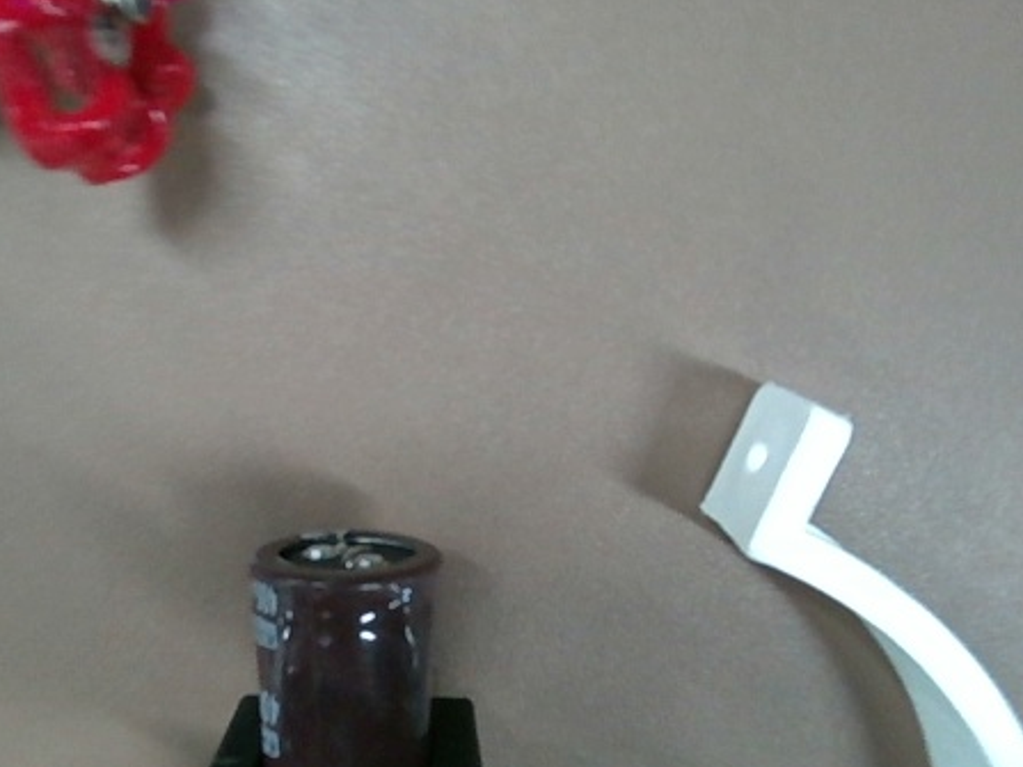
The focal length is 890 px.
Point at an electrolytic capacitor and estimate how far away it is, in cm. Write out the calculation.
Pixel: (339, 736)
Endpoints: (264, 750), (429, 750)
Span in pixels = 429 − 264 = 165 px
True span ≈ 2.6 cm
Depth = focal length × true span / span in pixels = 890 × 2.6 / 165 = 14.0 cm
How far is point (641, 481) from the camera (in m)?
0.159
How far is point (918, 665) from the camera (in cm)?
14.2
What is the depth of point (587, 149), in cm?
15.0
